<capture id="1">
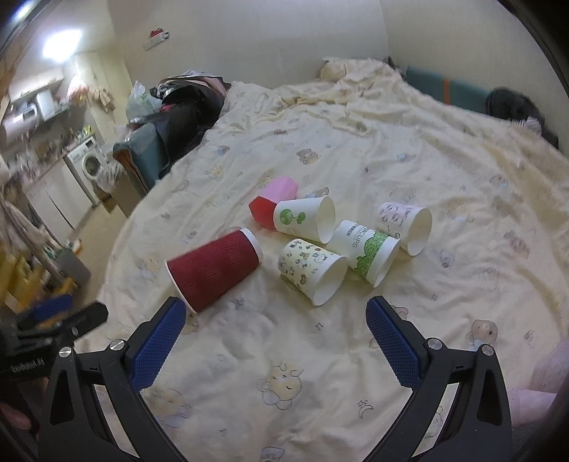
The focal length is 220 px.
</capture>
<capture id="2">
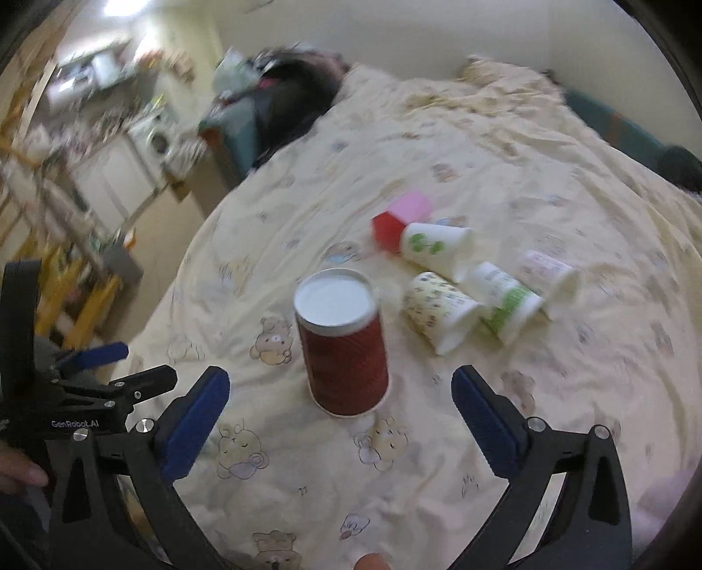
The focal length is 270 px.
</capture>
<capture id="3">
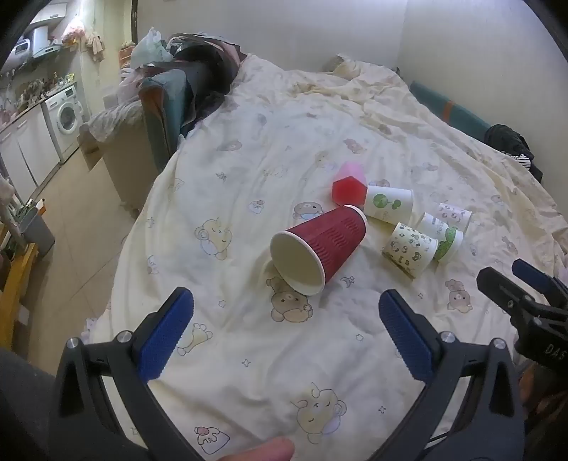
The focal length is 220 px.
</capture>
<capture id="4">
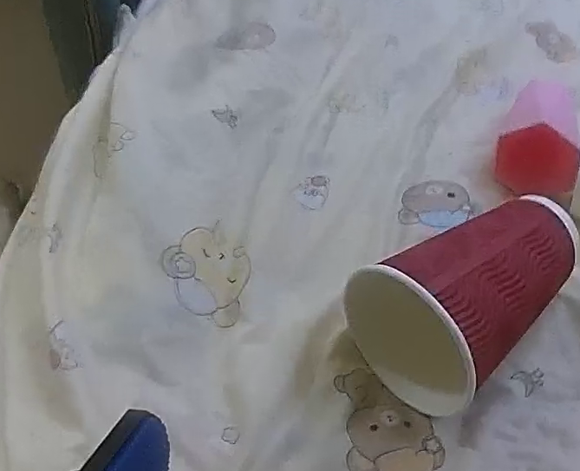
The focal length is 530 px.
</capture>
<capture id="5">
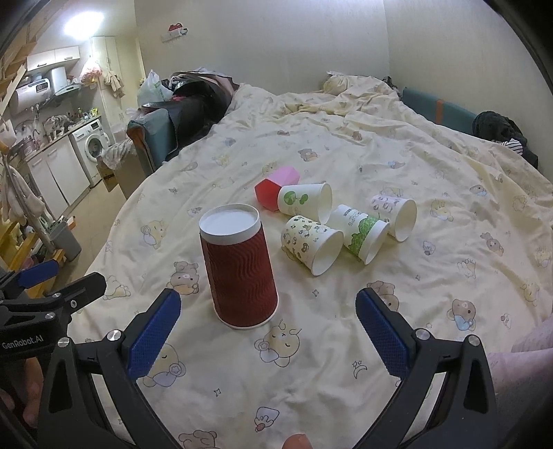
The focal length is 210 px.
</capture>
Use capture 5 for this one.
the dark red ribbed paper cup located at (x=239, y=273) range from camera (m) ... 0.19
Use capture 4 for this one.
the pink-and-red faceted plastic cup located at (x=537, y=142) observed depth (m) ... 0.33
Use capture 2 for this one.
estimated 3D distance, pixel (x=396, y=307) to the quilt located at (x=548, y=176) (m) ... 0.50
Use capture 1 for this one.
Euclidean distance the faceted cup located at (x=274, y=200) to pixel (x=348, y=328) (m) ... 0.22
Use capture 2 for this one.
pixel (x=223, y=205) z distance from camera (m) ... 0.46
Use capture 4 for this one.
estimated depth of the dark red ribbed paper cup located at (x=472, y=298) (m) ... 0.22
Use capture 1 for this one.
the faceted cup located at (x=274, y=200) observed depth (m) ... 0.35
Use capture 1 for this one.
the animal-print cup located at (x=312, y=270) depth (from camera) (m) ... 0.24
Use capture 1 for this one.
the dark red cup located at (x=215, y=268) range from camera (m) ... 0.27
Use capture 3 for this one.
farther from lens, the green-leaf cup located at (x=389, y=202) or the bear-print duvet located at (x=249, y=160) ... bear-print duvet
